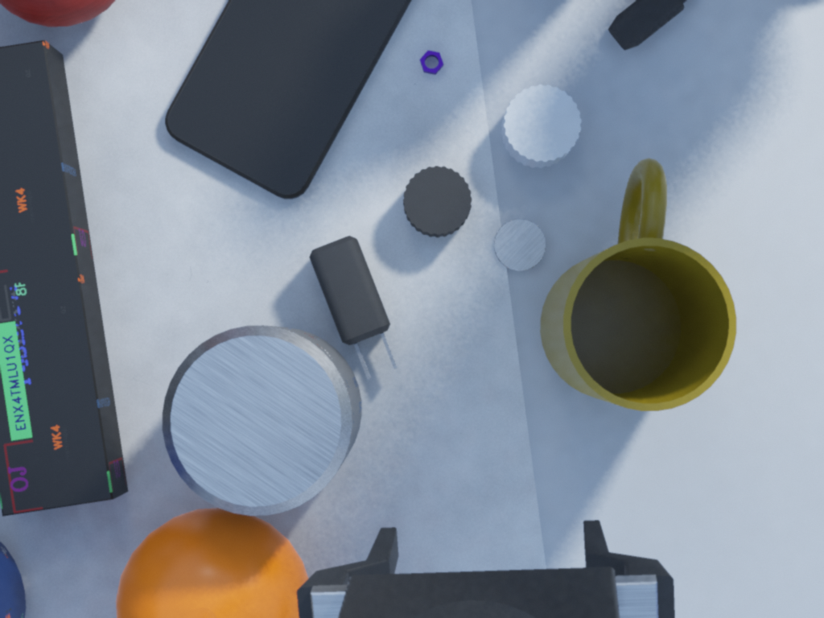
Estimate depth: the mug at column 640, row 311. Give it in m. 0.708 meters from the camera.
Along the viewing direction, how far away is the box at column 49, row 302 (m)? Maybe 0.675 meters.
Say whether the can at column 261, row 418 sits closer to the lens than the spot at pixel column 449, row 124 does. yes
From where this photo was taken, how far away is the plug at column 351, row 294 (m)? I'd say 0.683 meters.
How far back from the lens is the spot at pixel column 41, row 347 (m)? Looks like 0.675 meters.
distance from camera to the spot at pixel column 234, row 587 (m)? Roughly 0.635 meters.
